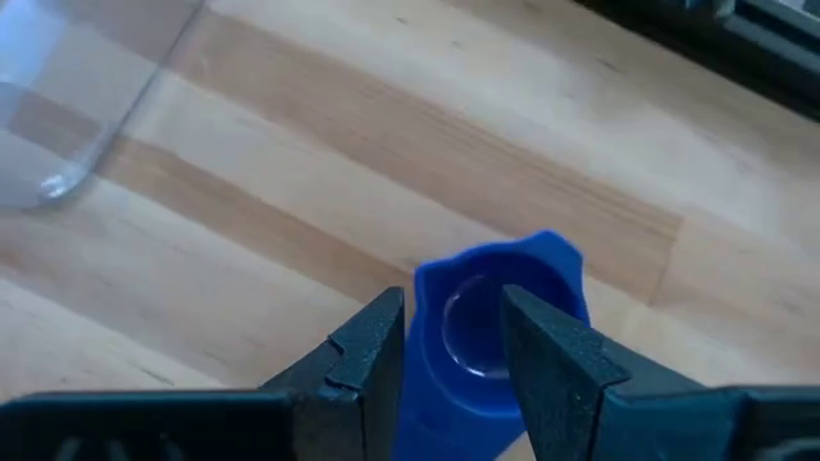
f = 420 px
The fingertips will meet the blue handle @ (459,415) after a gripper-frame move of 2 mm right, 40 mm down and 2 mm forward.
